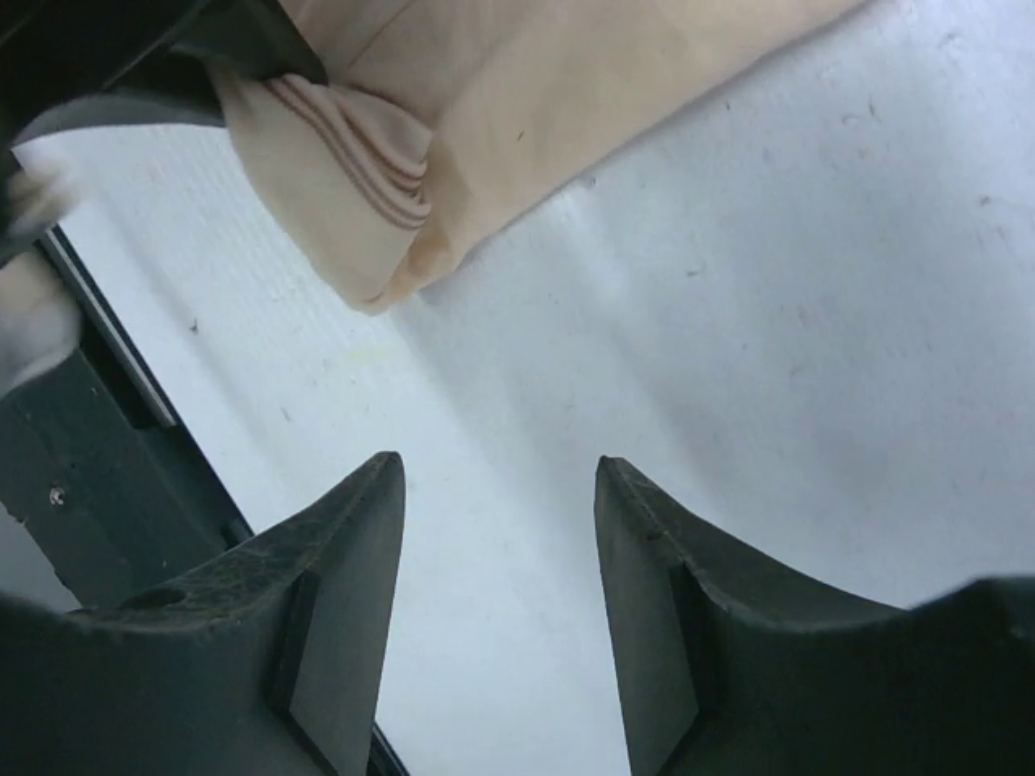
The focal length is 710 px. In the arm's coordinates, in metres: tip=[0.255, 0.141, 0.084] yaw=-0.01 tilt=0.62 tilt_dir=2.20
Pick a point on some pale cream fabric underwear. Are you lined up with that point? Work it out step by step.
Pale cream fabric underwear: pixel (489, 92)
Going straight down, the gripper lands at: (598, 358)
Gap right in the image ≈ -0.030 m
Gap up in the image ≈ 0.075 m
Image right, in the arm's axes = (cos(yaw), sin(yaw)) = (cos(-0.01), sin(-0.01)) = (1.000, -0.010)
Image up, in the arm's axes = (-sin(yaw), cos(yaw)) = (0.010, 1.000)
Move = gap right × image right + gap up × image up = -0.030 × (1.000, -0.010) + 0.075 × (0.010, 1.000) = (-0.029, 0.075) m
New position = tip + move = (0.255, 0.141) + (-0.029, 0.075) = (0.226, 0.216) m
Length of the move = √((-0.029)² + 0.075²) = 0.080 m
Lined up (within 0.02 m)? 0.080 ≥ 0.02, so no
